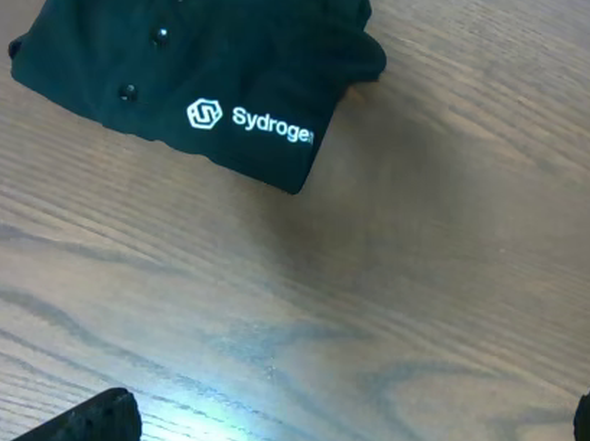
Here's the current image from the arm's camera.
the small button at x=127, y=92 gripper-relative location ... 15.5 centimetres to the left, then 2.8 centimetres up, then 25.3 centimetres forward
jaw tip to the logo at x=204, y=111 distance ... 27.7 centimetres
TCP lateral offset to the fabric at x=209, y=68 ... 10.5 centimetres to the left
the fabric along-axis offset from the jaw tips ... 27.6 centimetres
